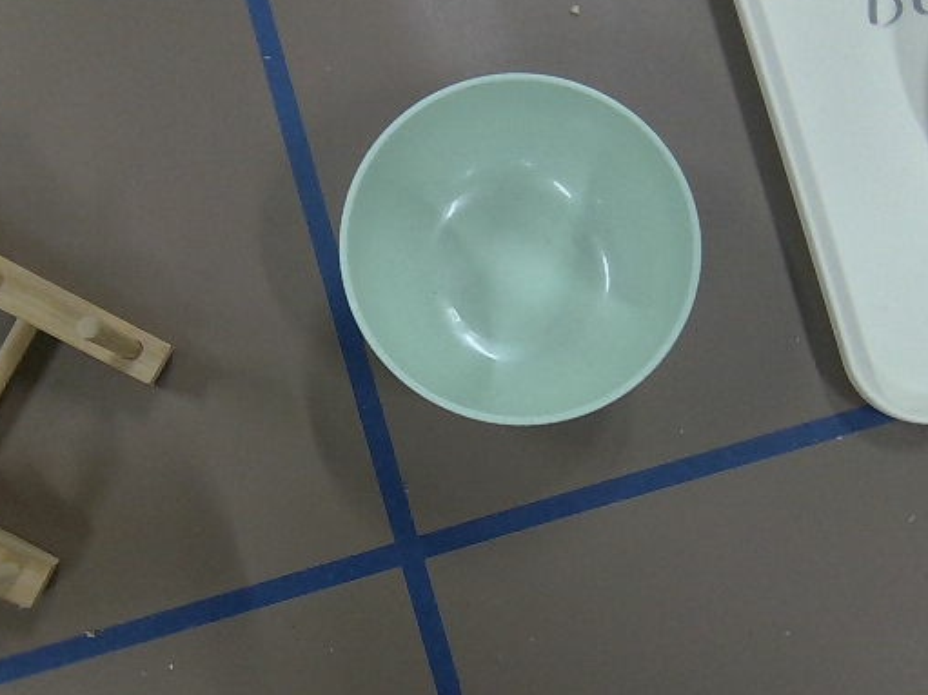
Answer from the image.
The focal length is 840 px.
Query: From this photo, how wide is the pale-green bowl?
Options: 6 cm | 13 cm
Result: 13 cm
